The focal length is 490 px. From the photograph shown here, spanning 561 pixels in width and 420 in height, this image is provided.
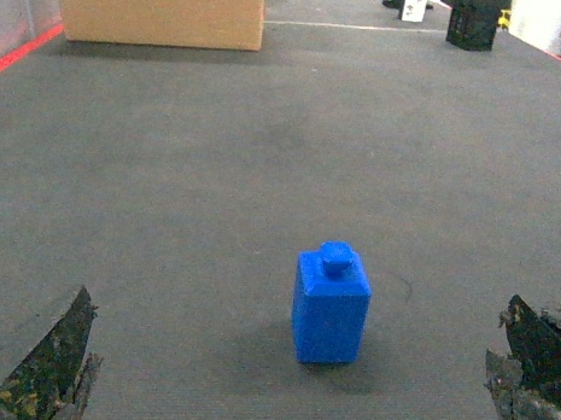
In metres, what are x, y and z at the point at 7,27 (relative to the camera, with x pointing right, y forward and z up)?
(-0.590, 1.021, 0.397)

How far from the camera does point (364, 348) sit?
0.38m

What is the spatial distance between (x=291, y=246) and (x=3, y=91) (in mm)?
641

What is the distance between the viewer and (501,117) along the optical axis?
2.805 feet

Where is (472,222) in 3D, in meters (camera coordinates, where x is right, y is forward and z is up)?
(0.211, 0.546, -0.014)

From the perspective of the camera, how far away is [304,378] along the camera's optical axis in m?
0.35

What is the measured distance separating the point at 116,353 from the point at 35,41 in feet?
3.34

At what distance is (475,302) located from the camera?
434mm

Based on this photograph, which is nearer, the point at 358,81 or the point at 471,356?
the point at 471,356

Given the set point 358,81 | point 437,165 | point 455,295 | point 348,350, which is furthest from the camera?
point 358,81

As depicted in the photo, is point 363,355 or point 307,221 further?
point 307,221

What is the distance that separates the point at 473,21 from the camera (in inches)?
49.12

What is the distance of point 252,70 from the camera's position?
3.283 ft

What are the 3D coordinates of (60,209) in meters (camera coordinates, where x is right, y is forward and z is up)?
(-0.237, 0.518, 0.001)

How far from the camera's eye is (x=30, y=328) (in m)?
0.08

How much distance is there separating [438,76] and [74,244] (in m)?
0.86

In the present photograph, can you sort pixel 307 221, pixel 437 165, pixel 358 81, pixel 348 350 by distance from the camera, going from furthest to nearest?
1. pixel 358 81
2. pixel 437 165
3. pixel 307 221
4. pixel 348 350

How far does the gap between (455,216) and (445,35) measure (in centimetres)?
106.3

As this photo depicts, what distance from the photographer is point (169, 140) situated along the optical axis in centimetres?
68.5

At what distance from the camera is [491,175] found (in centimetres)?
65.2

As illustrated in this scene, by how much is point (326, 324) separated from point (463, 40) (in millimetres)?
1169

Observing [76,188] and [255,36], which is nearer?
[76,188]

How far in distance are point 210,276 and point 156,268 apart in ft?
0.17
